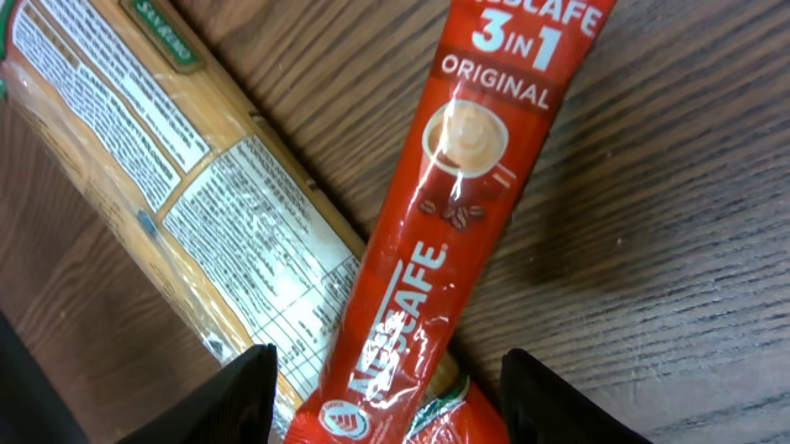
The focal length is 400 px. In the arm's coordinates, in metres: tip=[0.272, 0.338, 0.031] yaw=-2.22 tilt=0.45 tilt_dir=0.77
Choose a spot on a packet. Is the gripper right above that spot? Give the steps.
Packet: at (235, 233)
Where the gripper would land: (403, 349)
Offset right in the image ≈ -0.058 m
Offset up in the image ≈ 0.020 m
Image right, in the arm's axes = (cos(yaw), sin(yaw)) = (cos(-2.22), sin(-2.22)) = (-0.605, -0.797)
Image up, in the arm's axes = (-sin(yaw), cos(yaw)) = (0.797, -0.605)
Move = offset right × image right + offset up × image up = -0.058 × (-0.605, -0.797) + 0.020 × (0.797, -0.605) = (0.051, 0.034) m
New position = tip + move = (0.272, 0.338) + (0.051, 0.034) = (0.323, 0.372) m
Length of the move = √(0.051² + 0.034²) = 0.061 m
Lined up (within 0.02 m)? 0.061 ≥ 0.02, so no
